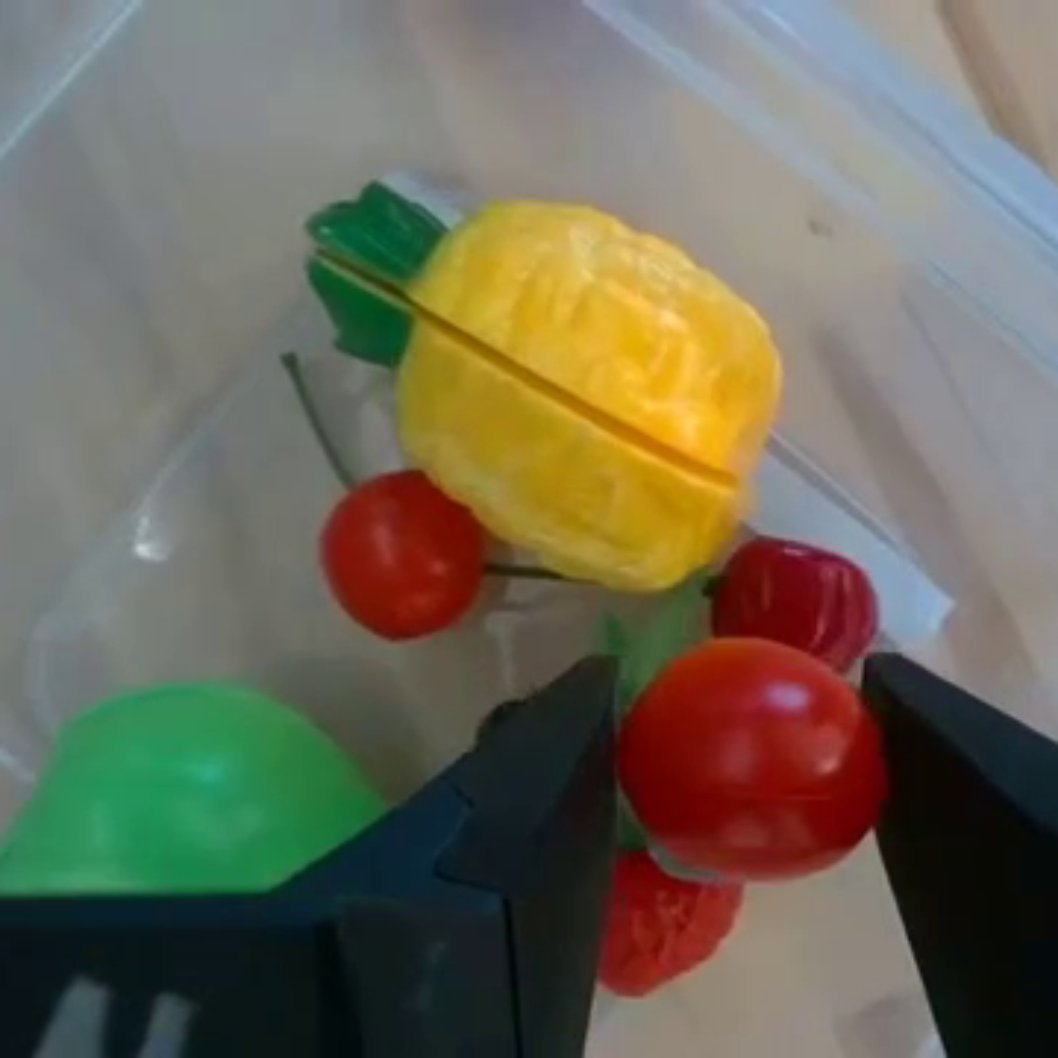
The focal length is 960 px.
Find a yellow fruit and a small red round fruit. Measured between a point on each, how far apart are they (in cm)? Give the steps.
Yellow fruit: pixel (583, 383), depth: about 12.0 cm
Small red round fruit: pixel (753, 756), depth: about 8.7 cm
Offset across the image: about 4.3 cm
Depth offset = 12.0 - 8.7 = 3.3 cm
Straight-line distance = sqrt(offset across the image^2 + depth offset^2) = sqrt(4.3^2 + 3.3^2) = 5.4 cm
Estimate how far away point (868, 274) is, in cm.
17.2
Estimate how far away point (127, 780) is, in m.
0.123
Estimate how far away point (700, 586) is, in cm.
14.9
